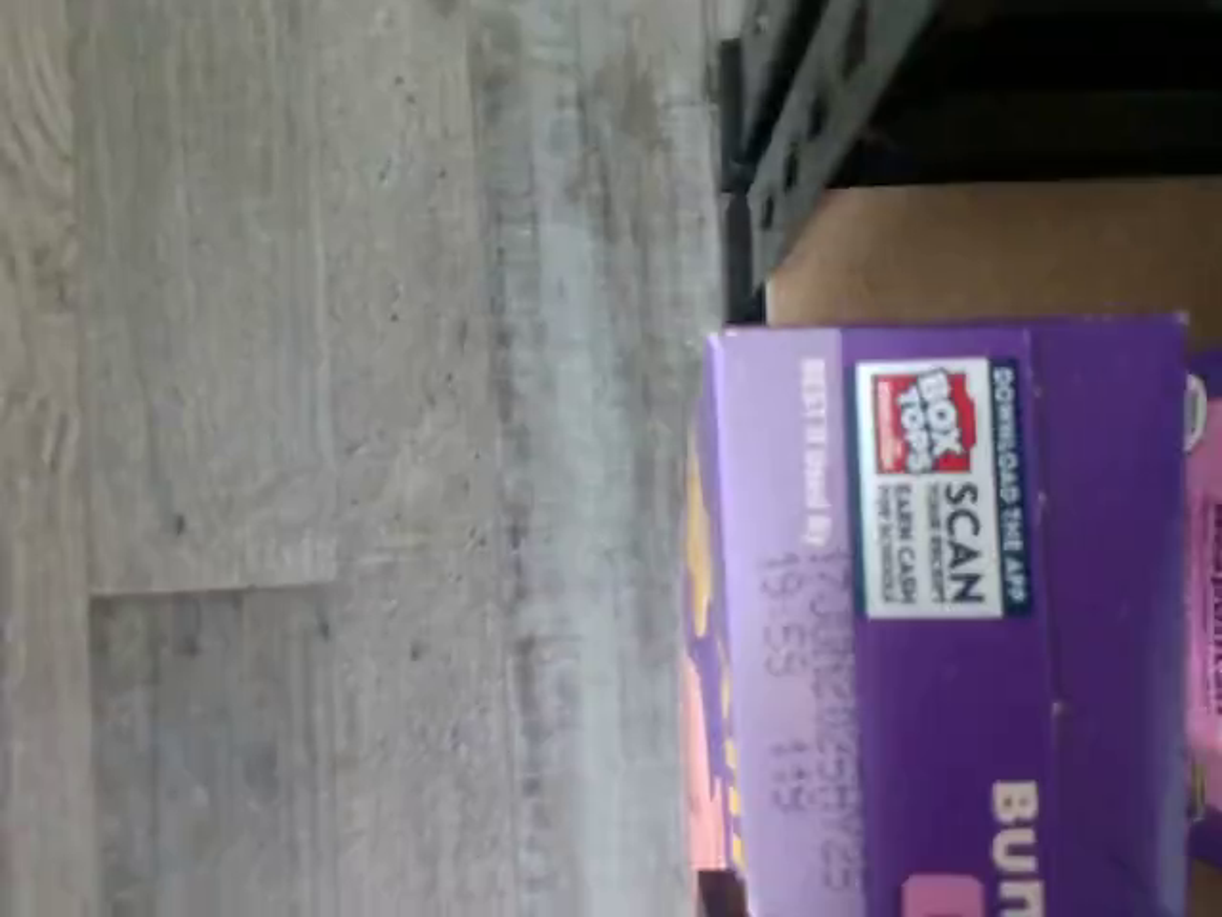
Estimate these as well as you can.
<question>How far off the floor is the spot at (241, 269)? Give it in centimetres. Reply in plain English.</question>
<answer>Its height is 0.0cm.</answer>
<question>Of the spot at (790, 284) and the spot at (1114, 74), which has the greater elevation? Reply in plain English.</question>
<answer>The spot at (1114, 74) is higher.</answer>
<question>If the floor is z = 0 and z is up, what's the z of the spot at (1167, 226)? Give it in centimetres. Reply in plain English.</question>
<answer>Its height is 8.0cm.</answer>
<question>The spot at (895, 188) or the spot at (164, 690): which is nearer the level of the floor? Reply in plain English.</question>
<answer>The spot at (164, 690) is lower.</answer>
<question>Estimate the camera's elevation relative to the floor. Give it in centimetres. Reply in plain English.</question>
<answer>It's 41.0cm up.</answer>
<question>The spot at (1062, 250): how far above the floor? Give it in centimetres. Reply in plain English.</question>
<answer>Its height is 7.7cm.</answer>
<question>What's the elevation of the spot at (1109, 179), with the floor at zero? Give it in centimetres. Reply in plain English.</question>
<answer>Its height is 7.9cm.</answer>
